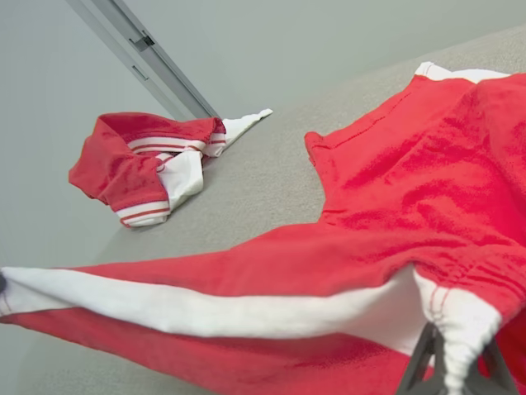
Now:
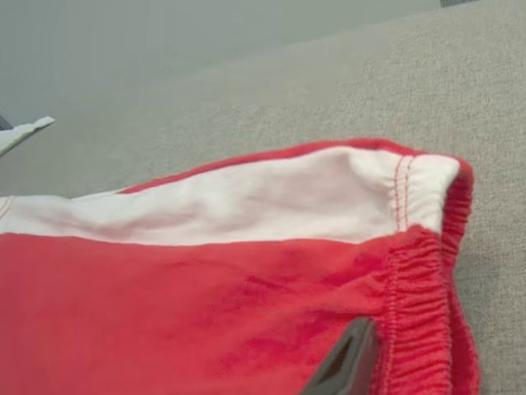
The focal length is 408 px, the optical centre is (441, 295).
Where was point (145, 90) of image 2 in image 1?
[339, 87]
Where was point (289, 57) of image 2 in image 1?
[451, 58]
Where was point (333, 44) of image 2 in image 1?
[487, 45]
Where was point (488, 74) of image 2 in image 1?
out of view
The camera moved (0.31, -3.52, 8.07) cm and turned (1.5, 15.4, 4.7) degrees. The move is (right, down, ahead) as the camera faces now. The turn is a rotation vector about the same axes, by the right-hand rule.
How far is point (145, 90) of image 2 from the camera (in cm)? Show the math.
Match in image 1: (339, 87)
Lens distortion: too large to triangulate
Depth ≈ 37.2 cm
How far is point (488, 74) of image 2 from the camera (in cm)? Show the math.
Match in image 1: out of view, so can't triangulate
Depth ≈ 22.7 cm
